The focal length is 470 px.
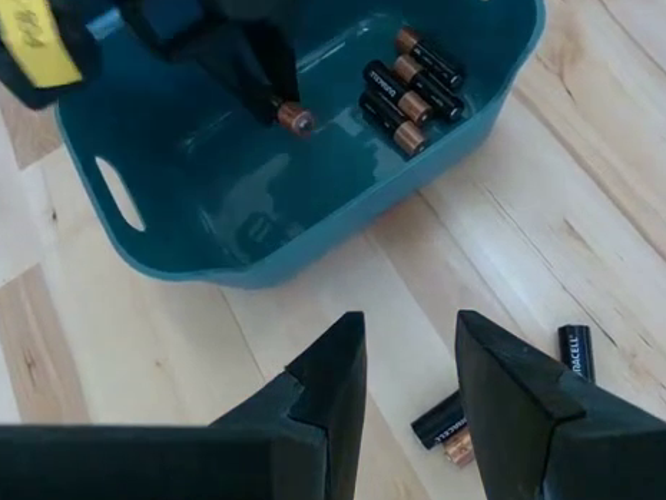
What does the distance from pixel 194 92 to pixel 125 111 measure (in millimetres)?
40

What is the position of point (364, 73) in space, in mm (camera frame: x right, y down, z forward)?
(19, -103, 272)

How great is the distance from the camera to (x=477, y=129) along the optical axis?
214mm

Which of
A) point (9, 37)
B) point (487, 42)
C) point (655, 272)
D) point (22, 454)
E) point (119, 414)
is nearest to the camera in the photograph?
point (22, 454)

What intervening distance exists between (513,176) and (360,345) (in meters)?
0.190

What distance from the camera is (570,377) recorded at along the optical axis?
0.069 meters

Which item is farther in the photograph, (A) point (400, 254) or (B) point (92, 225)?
(B) point (92, 225)

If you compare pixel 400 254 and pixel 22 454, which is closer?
pixel 22 454

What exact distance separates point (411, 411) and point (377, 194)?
0.340ft

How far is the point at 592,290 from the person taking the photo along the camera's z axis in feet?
0.704

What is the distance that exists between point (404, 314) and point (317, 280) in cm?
5.1

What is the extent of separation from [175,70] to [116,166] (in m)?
0.065

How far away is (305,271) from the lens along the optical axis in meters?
0.255

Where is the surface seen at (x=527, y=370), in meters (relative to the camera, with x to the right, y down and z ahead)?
(0.031, 0.019, 0.071)

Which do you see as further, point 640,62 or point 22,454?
point 640,62

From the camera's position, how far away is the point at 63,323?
0.283 metres

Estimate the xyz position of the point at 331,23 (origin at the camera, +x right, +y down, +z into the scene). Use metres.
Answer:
(0.000, -0.139, 0.287)

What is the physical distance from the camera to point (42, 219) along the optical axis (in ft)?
1.029

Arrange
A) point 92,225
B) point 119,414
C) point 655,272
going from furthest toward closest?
point 92,225 > point 119,414 > point 655,272

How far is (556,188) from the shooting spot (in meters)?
0.235

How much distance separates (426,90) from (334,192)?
0.076m

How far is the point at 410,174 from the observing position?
210 mm

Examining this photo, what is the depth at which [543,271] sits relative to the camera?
0.223 m
